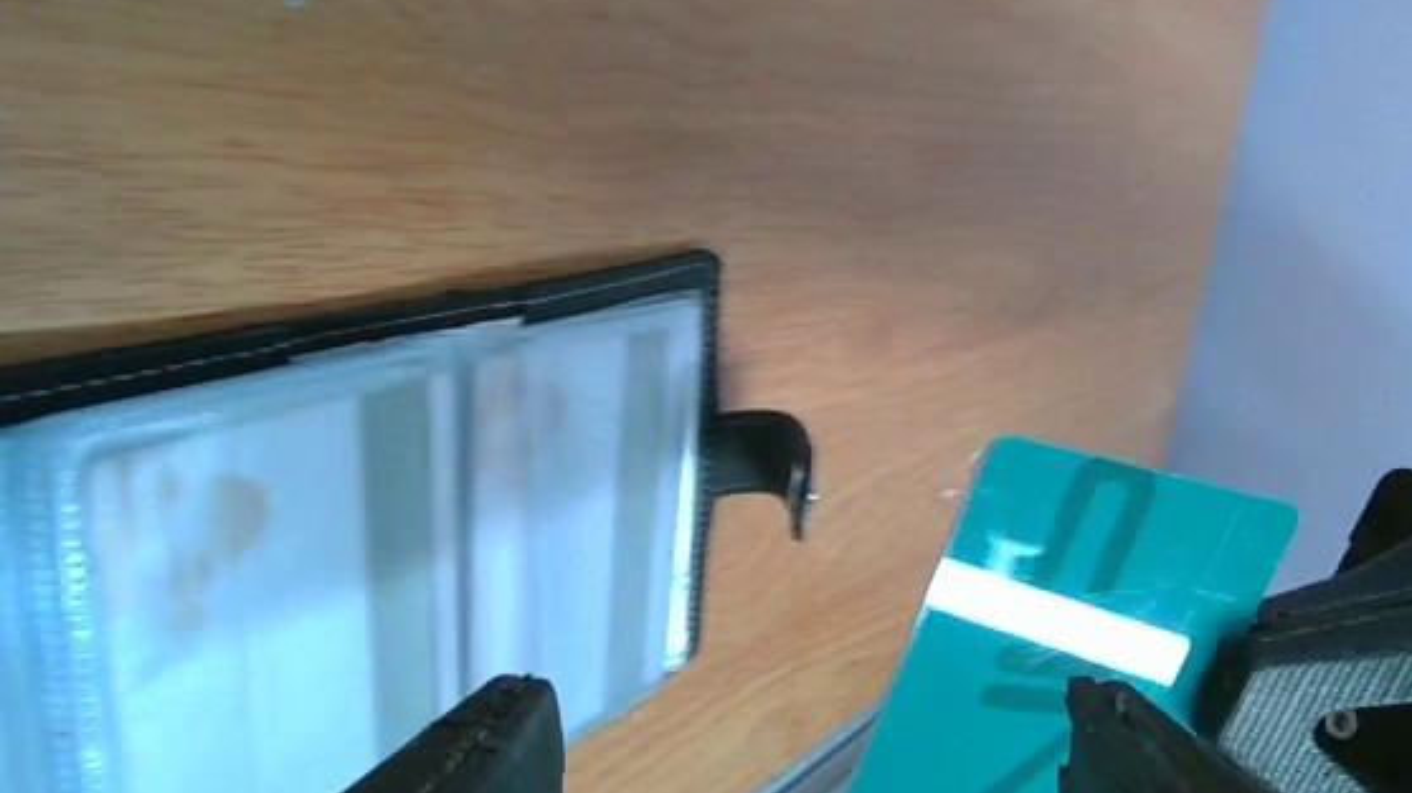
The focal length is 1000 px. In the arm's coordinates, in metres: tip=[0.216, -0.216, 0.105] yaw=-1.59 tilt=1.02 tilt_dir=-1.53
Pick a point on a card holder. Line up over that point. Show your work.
Card holder: at (285, 538)
Going straight down, the gripper lands at: (288, 491)
Error right in the image ≈ -0.002 m
Error up in the image ≈ -0.006 m
Image right, in the arm's axes = (cos(yaw), sin(yaw)) = (cos(-1.59), sin(-1.59)) = (-0.019, -1.000)
Image up, in the arm's axes = (-sin(yaw), cos(yaw)) = (1.000, -0.019)
Move = error right × image right + error up × image up = -0.002 × (-0.019, -1.000) + (-0.006) × (1.000, -0.019) = (-0.006, 0.002) m
Goal = tip + move = (0.216, -0.216) + (-0.006, 0.002) = (0.210, -0.214) m
Length of the move = √((-0.006)² + 0.002²) = 0.006 m
Already lined up (within 0.02 m)? 0.006 < 0.02, so yes
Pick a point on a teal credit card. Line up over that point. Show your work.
Teal credit card: at (1083, 566)
Going straight down, the gripper lands at: (288, 491)
Error right in the image ≈ 0.043 m
Error up in the image ≈ 0.000 m
Image right, in the arm's axes = (cos(yaw), sin(yaw)) = (cos(-1.59), sin(-1.59)) = (-0.019, -1.000)
Image up, in the arm's axes = (-sin(yaw), cos(yaw)) = (1.000, -0.019)
Move = error right × image right + error up × image up = 0.043 × (-0.019, -1.000) + 0.000 × (1.000, -0.019) = (-0.001, -0.043) m
Goal = tip + move = (0.216, -0.216) + (-0.001, -0.043) = (0.215, -0.259) m
Length of the move = √((-0.001)² + (-0.043)²) = 0.043 m
Already lined up (within 0.02 m)? 0.043 ≥ 0.02, so no
